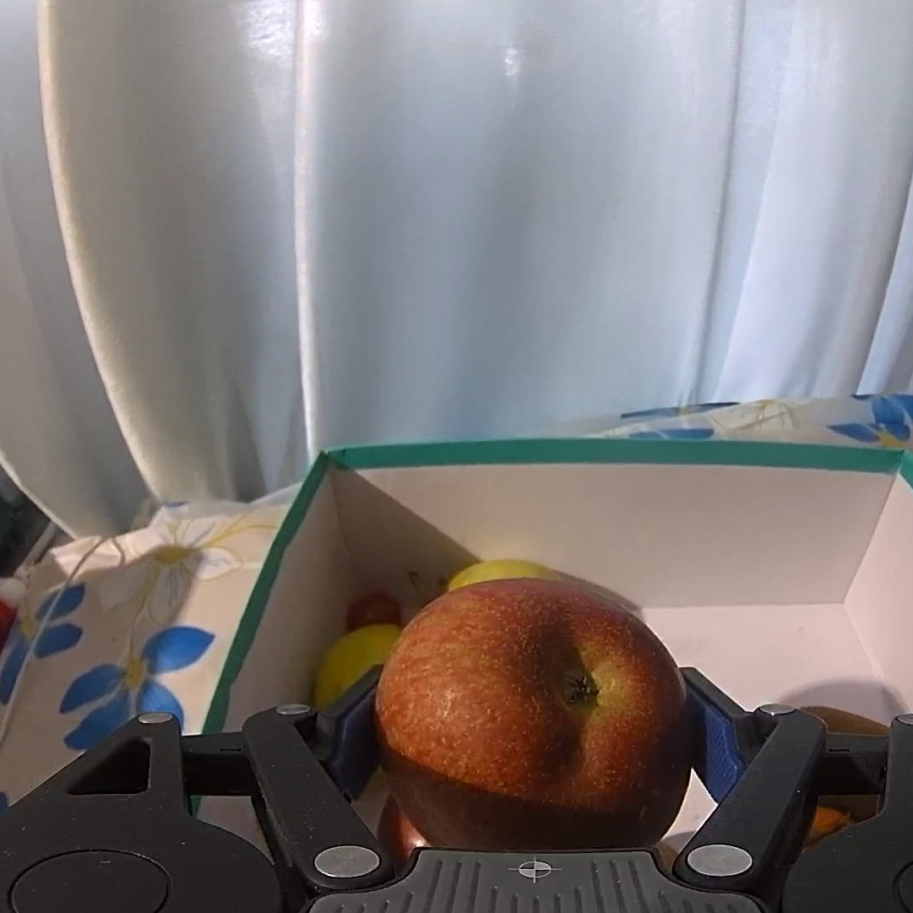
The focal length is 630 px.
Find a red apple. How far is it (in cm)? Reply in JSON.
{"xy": [532, 720], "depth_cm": 9.8}
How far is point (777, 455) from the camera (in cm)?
27.7
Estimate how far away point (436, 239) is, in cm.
37.4
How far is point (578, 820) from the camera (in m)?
0.096
